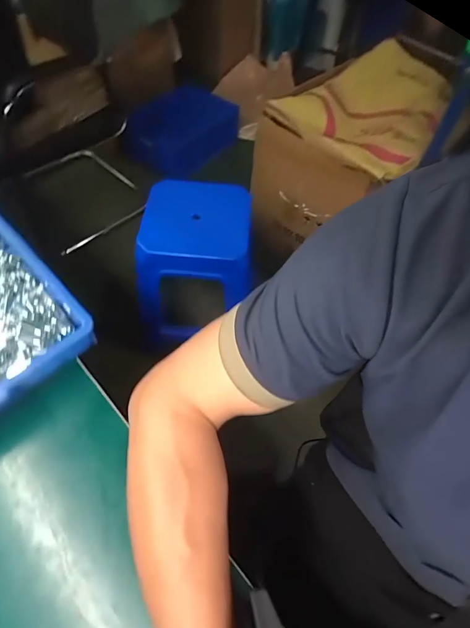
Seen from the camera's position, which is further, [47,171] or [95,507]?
[47,171]

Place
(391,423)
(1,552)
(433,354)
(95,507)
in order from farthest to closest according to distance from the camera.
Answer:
(95,507) → (1,552) → (391,423) → (433,354)

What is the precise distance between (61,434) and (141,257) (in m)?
0.581

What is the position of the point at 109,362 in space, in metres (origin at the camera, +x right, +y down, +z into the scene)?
(-0.374, 0.144, 1.103)

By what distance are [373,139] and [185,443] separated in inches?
44.71

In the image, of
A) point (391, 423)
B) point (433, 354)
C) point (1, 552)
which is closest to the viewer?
point (433, 354)

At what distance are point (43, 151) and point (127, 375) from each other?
2.673ft

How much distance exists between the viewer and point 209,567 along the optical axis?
0.265 metres

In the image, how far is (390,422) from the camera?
31.0 centimetres

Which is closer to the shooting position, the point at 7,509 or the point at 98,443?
the point at 7,509

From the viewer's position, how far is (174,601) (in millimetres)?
257

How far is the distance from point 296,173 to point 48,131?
31.73 inches

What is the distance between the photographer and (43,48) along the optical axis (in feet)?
4.290

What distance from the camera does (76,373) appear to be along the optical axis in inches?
16.55

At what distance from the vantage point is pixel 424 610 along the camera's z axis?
41.7 cm

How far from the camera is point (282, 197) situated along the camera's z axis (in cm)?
119.9

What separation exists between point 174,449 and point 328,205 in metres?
1.061

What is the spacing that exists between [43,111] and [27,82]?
104mm

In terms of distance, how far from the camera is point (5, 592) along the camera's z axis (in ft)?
1.162

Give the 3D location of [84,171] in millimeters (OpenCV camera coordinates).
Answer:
(-584, -553, 1438)

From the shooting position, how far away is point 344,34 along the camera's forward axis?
233.1cm

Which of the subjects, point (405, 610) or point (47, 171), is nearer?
point (405, 610)

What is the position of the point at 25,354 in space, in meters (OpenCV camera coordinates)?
(-0.221, 0.043, 0.392)
